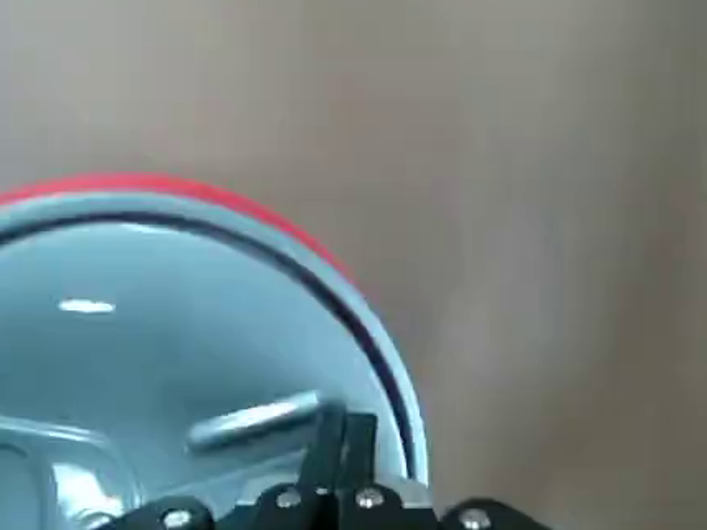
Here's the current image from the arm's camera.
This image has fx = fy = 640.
1. What's the distance from my viewpoint to the spot at pixel (380, 274)? Reply in plain English.
In this image, the depth of the spot at pixel (380, 274) is roughly 39.5 cm.
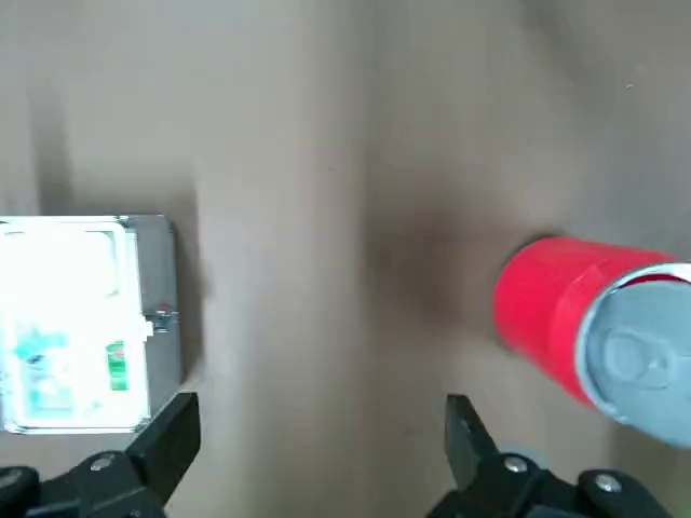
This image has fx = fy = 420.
2. What's the distance from my viewpoint to the spot at pixel (654, 337)? Reply in plain English.
In this image, the depth of the spot at pixel (654, 337) is roughly 37.6 cm.
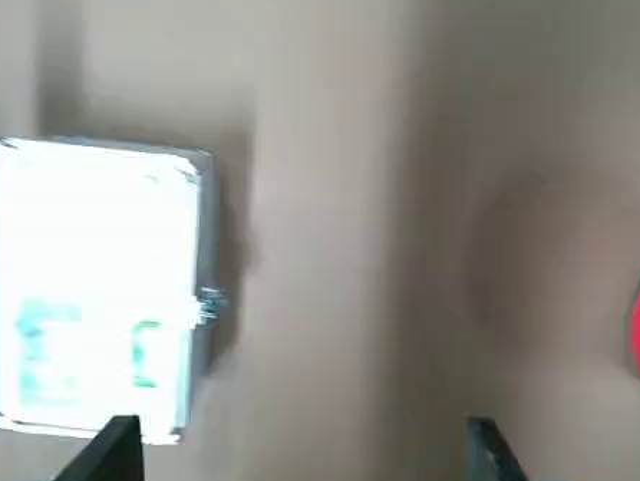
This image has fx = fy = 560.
3. What's the distance from my viewpoint to the spot at pixel (56, 160)? Reply in plain English.
In this image, the depth of the spot at pixel (56, 160) is roughly 45.3 cm.
